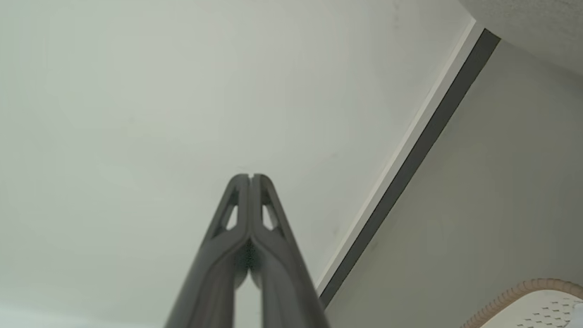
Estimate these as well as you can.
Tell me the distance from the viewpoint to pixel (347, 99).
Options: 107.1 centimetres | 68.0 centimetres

68.0 centimetres

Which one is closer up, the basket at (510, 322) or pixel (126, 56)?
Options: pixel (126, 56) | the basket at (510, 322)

the basket at (510, 322)

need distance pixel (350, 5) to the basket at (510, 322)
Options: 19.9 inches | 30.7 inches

19.9 inches

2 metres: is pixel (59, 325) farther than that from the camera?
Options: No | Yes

No

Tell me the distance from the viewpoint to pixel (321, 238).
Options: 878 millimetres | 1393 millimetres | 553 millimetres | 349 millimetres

878 millimetres

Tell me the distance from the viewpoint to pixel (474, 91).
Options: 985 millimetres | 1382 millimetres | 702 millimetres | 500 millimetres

702 millimetres

